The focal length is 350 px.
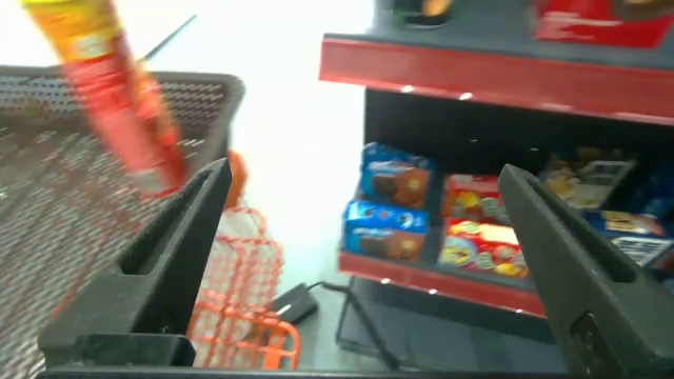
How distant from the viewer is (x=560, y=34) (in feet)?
1.045

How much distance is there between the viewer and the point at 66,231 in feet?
1.210

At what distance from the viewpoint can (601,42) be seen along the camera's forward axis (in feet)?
1.032

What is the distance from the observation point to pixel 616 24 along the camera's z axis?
303 millimetres

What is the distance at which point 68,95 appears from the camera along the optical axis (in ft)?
1.440
